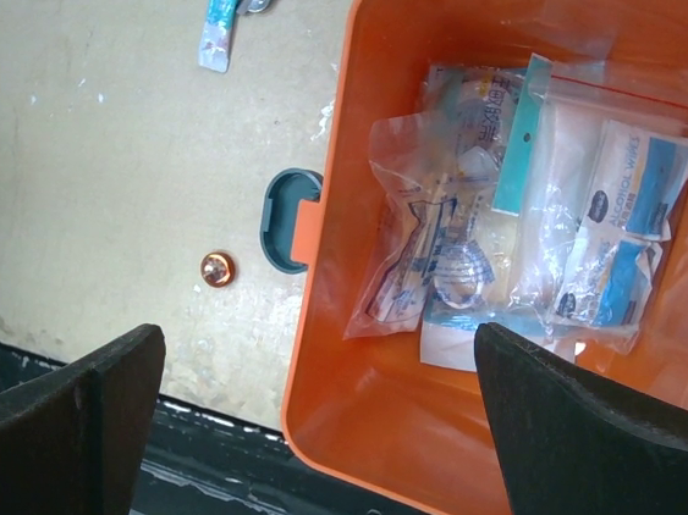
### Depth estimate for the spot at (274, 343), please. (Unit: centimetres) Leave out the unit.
38.6

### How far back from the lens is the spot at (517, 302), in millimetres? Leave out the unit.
262

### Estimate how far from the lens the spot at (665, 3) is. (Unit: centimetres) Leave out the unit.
18.5

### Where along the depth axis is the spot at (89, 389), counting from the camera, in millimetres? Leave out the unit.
99

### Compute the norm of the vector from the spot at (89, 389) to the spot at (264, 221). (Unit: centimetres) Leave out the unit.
15.8

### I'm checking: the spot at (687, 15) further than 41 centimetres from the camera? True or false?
false

